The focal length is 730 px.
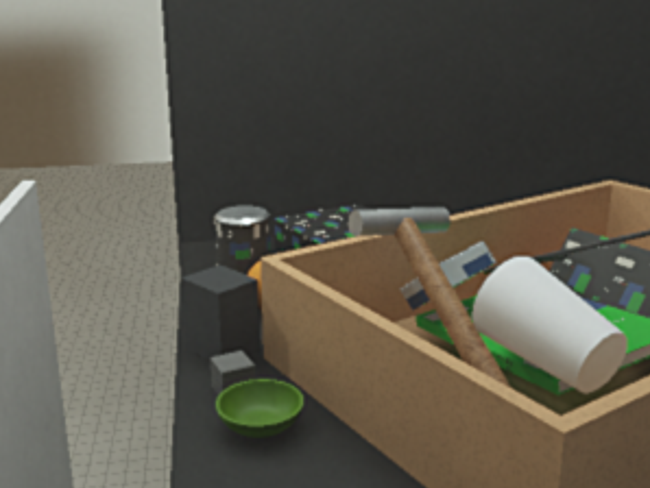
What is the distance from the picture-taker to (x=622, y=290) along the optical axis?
80.7 centimetres

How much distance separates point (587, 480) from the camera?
510 millimetres

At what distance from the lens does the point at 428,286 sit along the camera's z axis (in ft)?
2.313

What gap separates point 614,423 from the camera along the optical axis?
51.0cm

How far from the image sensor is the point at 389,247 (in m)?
0.875

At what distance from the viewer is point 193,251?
3.859 ft

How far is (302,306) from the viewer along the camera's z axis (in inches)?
28.93

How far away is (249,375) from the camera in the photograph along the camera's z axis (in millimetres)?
744

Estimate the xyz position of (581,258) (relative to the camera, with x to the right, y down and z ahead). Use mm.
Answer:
(296, 16, 858)

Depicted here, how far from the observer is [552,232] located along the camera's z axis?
104.2 centimetres

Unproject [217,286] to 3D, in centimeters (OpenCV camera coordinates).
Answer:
(-11.9, 4.6, 79.8)

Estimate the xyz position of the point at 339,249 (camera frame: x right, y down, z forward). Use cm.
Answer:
(1.5, 0.5, 83.3)
